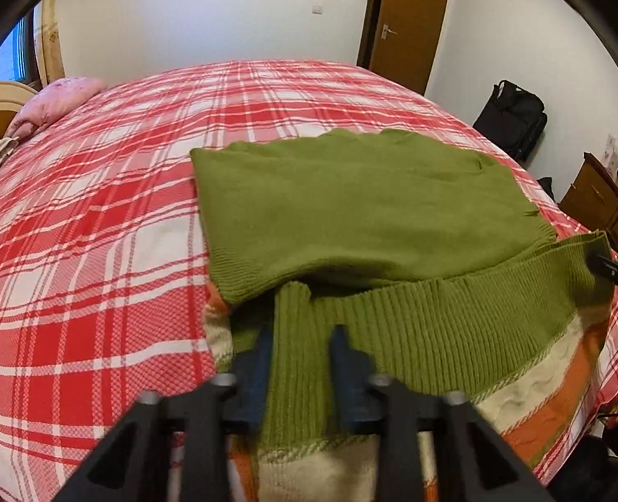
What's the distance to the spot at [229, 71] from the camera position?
Around 69.3cm.
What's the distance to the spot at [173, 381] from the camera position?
Around 9.9cm.
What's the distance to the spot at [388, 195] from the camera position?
Around 20.1cm.
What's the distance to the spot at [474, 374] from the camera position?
Around 11.0cm.
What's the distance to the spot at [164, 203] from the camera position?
Around 19.2cm.
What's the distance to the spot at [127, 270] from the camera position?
Around 14.3cm.
